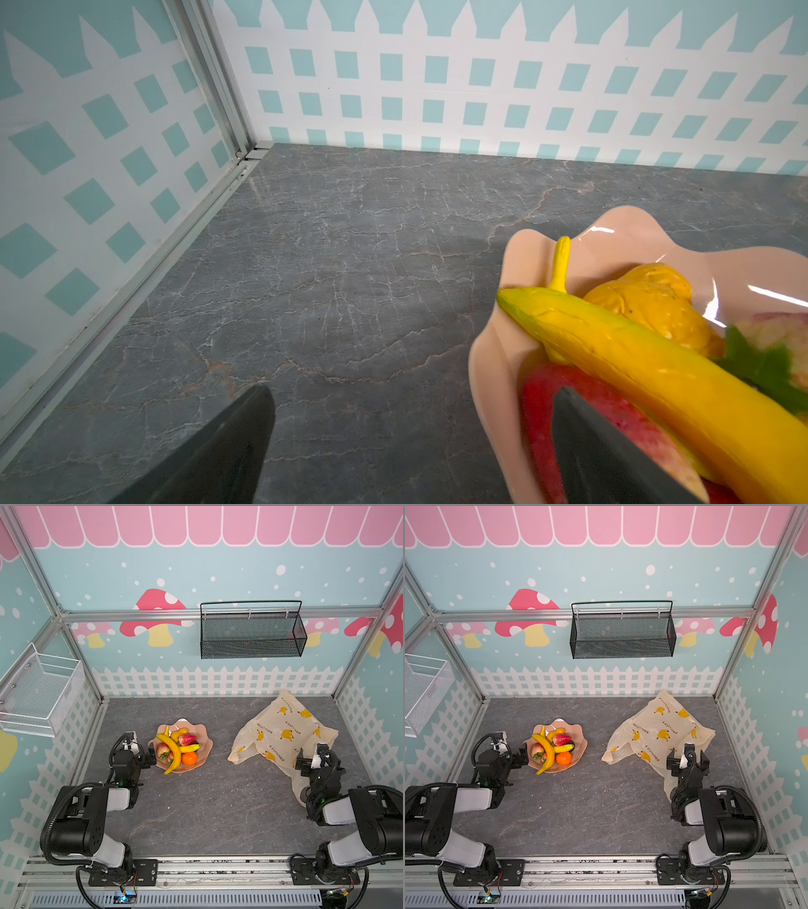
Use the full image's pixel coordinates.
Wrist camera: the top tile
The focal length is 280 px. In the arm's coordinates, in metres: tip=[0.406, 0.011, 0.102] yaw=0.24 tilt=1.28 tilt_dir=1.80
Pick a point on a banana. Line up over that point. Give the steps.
Banana: at (656, 371)
Going straight down, the gripper lands at: (401, 471)
Gap right in the picture ≈ 0.106 m
Gap up in the picture ≈ 0.018 m
Picture right, in the arm's axes = (cos(yaw), sin(yaw)) = (cos(0.24), sin(0.24)) = (0.971, 0.238)
Picture up, in the arm's axes = (-sin(yaw), cos(yaw)) = (-0.238, 0.971)
Move = gap right · picture right + gap up · picture up = 0.106 · (0.971, 0.238) + 0.018 · (-0.238, 0.971) = (0.099, 0.043) m
Target = tip + move = (0.406, 0.011) + (0.099, 0.043) = (0.505, 0.054) m
Distance to move = √(0.099² + 0.043²) = 0.108 m
Lined up before the move (within 0.02 m)? 0.108 ≥ 0.02, so no
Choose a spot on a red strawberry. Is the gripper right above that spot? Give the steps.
Red strawberry: at (538, 392)
Going straight down, the gripper lands at: (401, 471)
Gap right in the picture ≈ 0.067 m
Gap up in the picture ≈ 0.022 m
Picture right, in the arm's axes = (cos(yaw), sin(yaw)) = (cos(0.24), sin(0.24)) = (0.971, 0.238)
Picture up, in the arm's axes = (-sin(yaw), cos(yaw)) = (-0.238, 0.971)
Move = gap right · picture right + gap up · picture up = 0.067 · (0.971, 0.238) + 0.022 · (-0.238, 0.971) = (0.060, 0.037) m
Target = tip + move = (0.406, 0.011) + (0.060, 0.037) = (0.466, 0.048) m
Distance to move = √(0.060² + 0.037²) = 0.070 m
Lined up (within 0.02 m)? 0.070 ≥ 0.02, so no
